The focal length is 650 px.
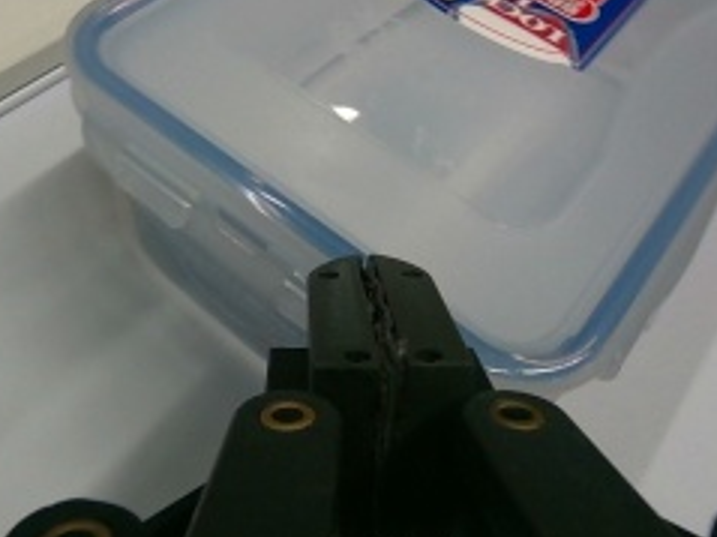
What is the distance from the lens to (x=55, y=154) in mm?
195

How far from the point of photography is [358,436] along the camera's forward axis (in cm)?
8.1

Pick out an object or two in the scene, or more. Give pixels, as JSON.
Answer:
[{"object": "container", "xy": [463, 124]}]

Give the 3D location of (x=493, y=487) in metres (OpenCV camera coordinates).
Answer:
(0.013, 0.022, 0.066)

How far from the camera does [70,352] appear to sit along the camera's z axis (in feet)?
0.531

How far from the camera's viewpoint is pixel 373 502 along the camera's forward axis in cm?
8.2

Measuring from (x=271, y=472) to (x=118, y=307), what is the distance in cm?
12.2

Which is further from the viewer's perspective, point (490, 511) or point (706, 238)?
point (706, 238)

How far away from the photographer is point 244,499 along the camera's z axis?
0.060 meters

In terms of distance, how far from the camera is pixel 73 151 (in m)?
0.197

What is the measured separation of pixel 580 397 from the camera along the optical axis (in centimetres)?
18.4

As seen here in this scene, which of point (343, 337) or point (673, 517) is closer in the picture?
point (343, 337)

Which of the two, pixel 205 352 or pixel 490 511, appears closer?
pixel 490 511

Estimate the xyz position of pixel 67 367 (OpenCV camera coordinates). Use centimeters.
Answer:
(-7.4, 2.5, 16.0)

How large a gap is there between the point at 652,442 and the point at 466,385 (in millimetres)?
123

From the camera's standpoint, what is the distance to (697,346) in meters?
0.201

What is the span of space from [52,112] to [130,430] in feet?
0.363
